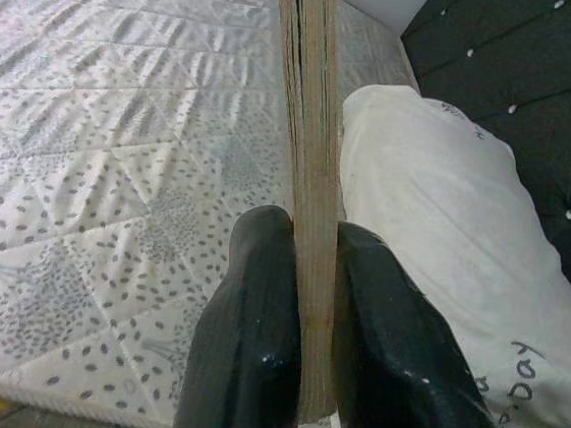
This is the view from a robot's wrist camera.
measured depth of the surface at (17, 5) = 55.6 centimeters
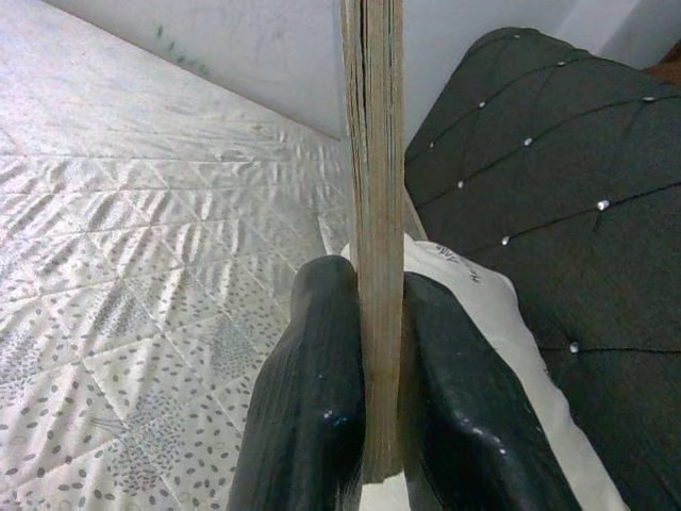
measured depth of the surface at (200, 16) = 122.5 centimeters
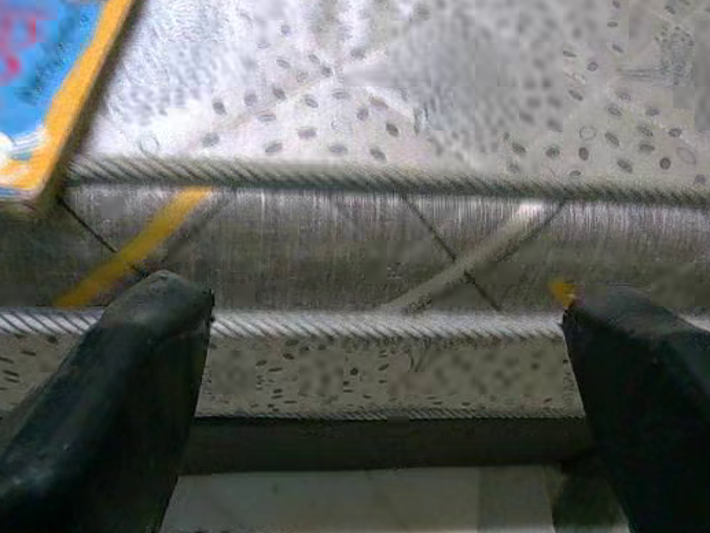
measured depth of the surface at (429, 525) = 57.1 centimeters
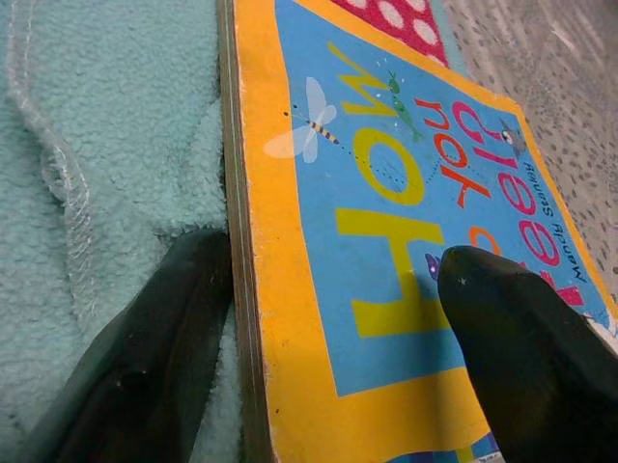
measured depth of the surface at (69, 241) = 8.1 centimeters
